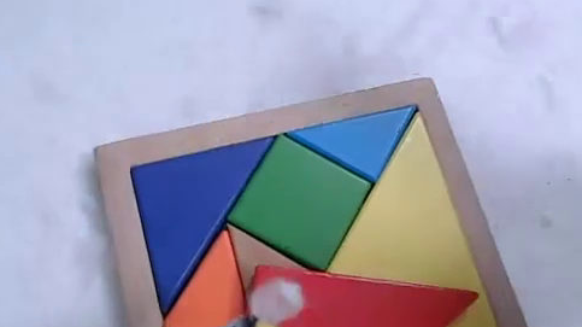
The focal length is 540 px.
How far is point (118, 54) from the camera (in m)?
0.20
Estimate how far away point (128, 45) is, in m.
0.20
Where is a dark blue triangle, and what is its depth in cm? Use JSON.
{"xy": [194, 198], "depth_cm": 17.9}
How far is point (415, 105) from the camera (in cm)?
19.6
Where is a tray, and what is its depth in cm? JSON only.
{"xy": [137, 256], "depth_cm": 17.3}
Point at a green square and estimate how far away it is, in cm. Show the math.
Position in the image: (299, 198)
Opposite edges: (252, 176), (347, 229)
Span in pixels = sqrt((347 - 252)^2 + (229 - 176)^2) = 109 px
True span ≈ 3.6 cm
Depth = focal length * true span / span in pixels = 540 * 3.6 / 109 = 17.8 cm
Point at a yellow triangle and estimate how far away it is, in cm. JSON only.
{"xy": [417, 223], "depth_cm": 18.3}
